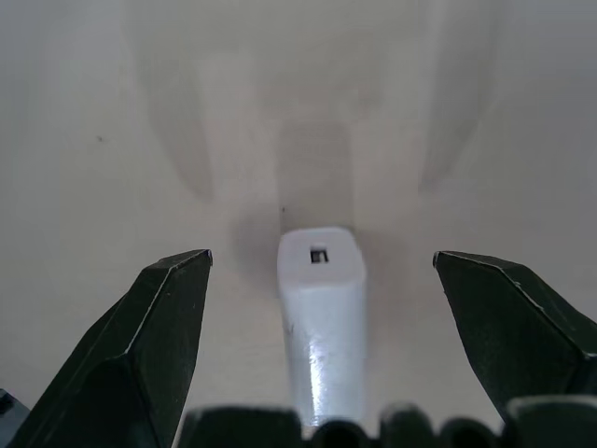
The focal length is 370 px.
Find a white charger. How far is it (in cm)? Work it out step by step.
Pixel: (322, 273)
Opposite edges: (284, 330), (366, 320)
Size in pixels = sqrt((366 - 284)^2 + (330 - 320)^2) = 83 px
Actual size ≈ 2.2 cm
Depth = focal length * actual size / size in pixels = 370 * 2.2 / 83 = 9.8 cm
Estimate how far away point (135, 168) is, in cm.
11.7
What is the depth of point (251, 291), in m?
0.13
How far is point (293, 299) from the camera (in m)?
0.10
